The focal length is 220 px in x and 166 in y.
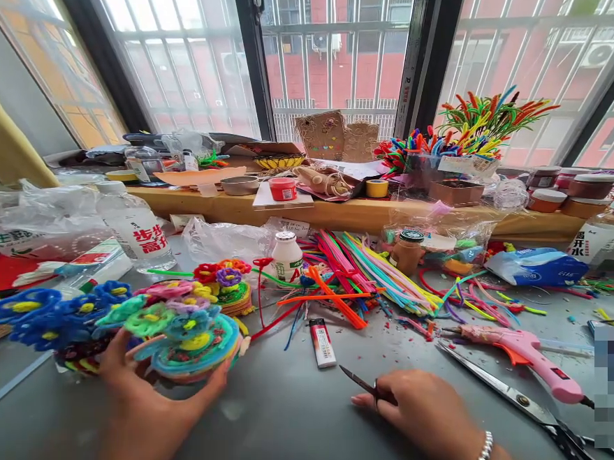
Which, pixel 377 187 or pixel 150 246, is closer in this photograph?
pixel 150 246

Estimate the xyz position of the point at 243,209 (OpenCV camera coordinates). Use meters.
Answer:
(-0.169, -0.076, 0.657)

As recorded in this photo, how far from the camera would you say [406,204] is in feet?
1.537

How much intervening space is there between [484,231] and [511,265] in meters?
0.100

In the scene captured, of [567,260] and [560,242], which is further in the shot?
[560,242]

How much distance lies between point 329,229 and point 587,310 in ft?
1.826

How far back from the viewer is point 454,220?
445 millimetres

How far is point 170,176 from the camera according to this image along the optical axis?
2.338 ft

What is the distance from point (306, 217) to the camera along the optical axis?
587mm

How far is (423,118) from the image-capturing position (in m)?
0.844

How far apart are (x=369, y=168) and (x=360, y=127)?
0.337 metres

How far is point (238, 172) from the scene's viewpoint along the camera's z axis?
73.6cm

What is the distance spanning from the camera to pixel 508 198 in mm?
428

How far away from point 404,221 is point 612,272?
53.9 centimetres

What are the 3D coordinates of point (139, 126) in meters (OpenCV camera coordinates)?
(-0.836, -0.705, 1.315)

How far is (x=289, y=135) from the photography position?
1123 millimetres

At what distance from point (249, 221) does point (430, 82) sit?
0.978m

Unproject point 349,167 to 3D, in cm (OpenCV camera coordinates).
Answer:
(17.3, -33.2, 86.0)

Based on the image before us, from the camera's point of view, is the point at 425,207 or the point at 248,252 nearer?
the point at 248,252

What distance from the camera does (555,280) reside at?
35.9 centimetres

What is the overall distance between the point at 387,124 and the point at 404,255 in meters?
0.896
